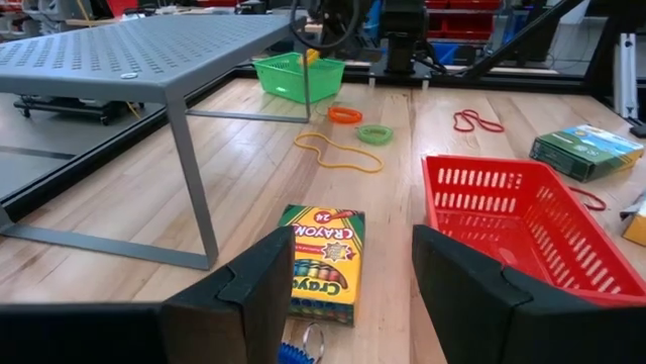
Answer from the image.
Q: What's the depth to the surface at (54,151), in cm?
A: 230.5 cm.
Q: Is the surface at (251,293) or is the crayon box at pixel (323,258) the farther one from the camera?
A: The crayon box at pixel (323,258).
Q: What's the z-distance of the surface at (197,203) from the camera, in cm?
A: 23.9 cm.
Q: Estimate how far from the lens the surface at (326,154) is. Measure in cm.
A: 44.0 cm.
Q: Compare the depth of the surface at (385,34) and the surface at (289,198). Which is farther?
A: The surface at (385,34).
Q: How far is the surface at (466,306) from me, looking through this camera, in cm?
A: 7.3 cm.
